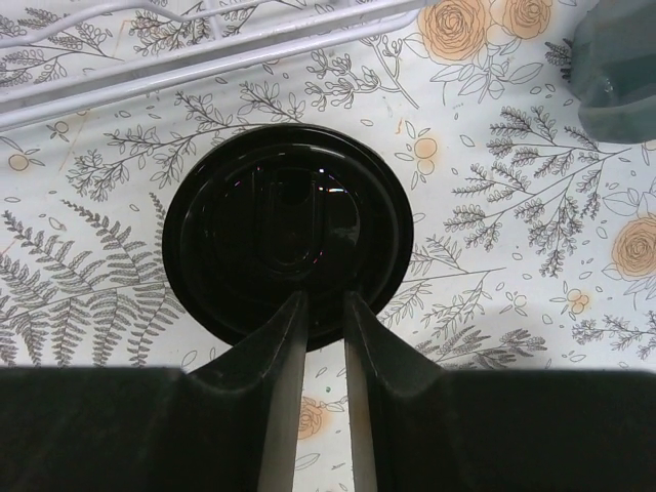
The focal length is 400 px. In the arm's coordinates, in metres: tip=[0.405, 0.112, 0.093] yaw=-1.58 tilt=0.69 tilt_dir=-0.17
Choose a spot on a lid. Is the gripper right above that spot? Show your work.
Lid: at (290, 209)
Where the gripper would land: (321, 293)
Gap right in the image ≈ -0.011 m
Gap up in the image ≈ 0.034 m
Image right, in the arm's axes = (cos(yaw), sin(yaw)) = (cos(-1.58), sin(-1.58)) = (-0.009, -1.000)
Image up, in the arm's axes = (-sin(yaw), cos(yaw)) = (1.000, -0.009)
Move = gap right * image right + gap up * image up = -0.011 * (-0.009, -1.000) + 0.034 * (1.000, -0.009) = (0.034, 0.011) m
New position = tip + move = (0.405, 0.112) + (0.034, 0.011) = (0.439, 0.123) m
Distance to move = sqrt(0.034^2 + 0.011^2) = 0.036 m
Lined up (within 0.02 m)? 0.036 >= 0.02, so no
